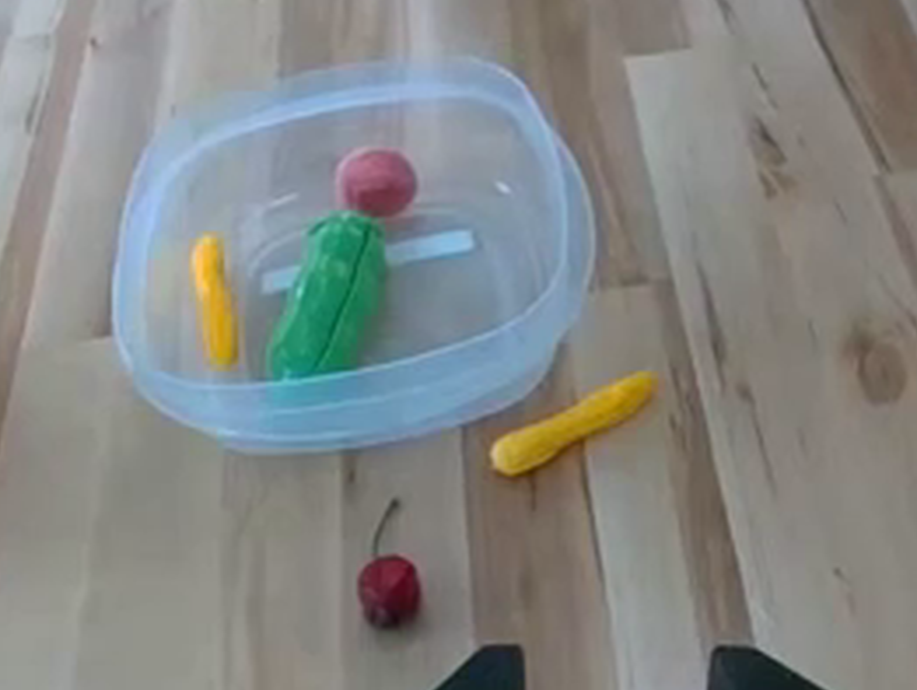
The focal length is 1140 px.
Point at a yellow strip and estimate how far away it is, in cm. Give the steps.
Position in the image: (568, 422)
Endpoints: (491, 467), (657, 384)
Apparent size = √((657 − 491)² + (467 − 384)²) = 186 px
True size ≈ 6.8 cm
Distance = focal length × true size / apparent size = 1140 × 6.8 / 186 = 41.7 cm
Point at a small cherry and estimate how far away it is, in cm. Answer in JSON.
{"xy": [393, 583], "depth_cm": 36.6}
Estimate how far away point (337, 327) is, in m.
0.429
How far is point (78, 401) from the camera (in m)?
0.445
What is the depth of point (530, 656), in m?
0.363
